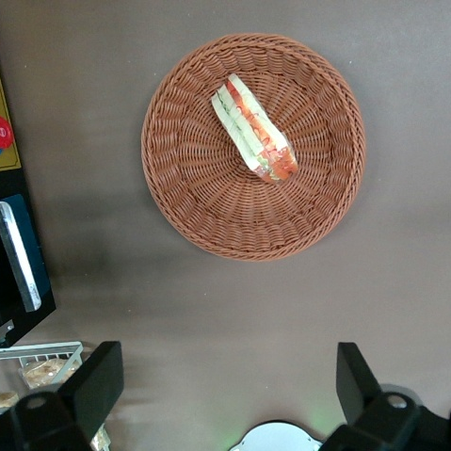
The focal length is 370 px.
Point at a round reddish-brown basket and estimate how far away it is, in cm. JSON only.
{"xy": [241, 217], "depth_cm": 54.5}
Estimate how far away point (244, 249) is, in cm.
52.4
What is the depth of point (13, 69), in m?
0.505
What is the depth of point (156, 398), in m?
0.672
